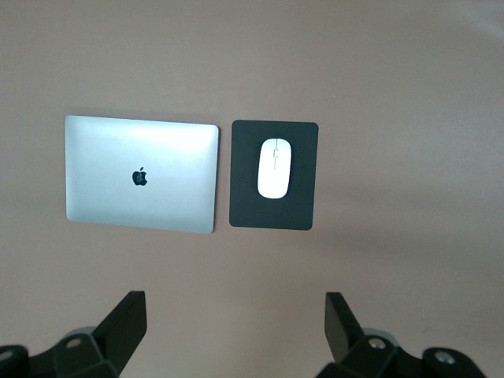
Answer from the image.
If I'm the end effector, what's the offset to the mouse near x=273, y=175 from my fingertips? (in meters)
Right by 0.045 m, up by 0.058 m, forward by 0.415 m
